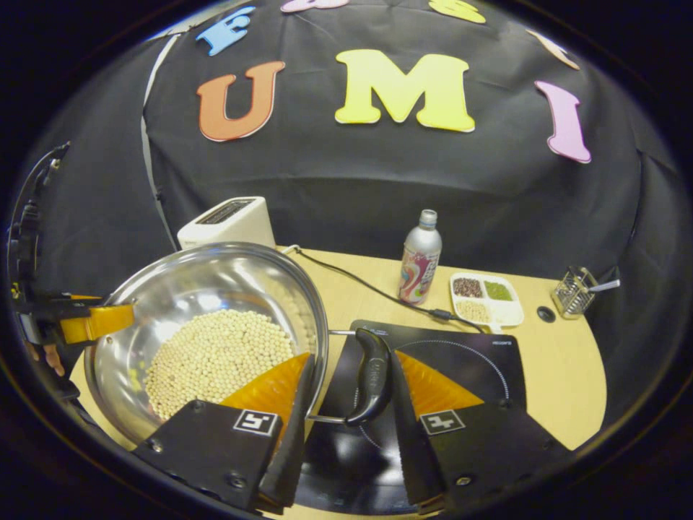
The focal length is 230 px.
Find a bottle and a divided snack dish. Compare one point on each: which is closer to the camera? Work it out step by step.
Bottle: at (424, 240), depth ≈ 36.1 cm
Divided snack dish: at (478, 289), depth ≈ 44.3 cm
Comparison: 36.1 < 44.3
Closer: bottle
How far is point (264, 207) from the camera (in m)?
0.51
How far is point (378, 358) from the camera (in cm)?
12.8
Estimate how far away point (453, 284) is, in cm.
46.8
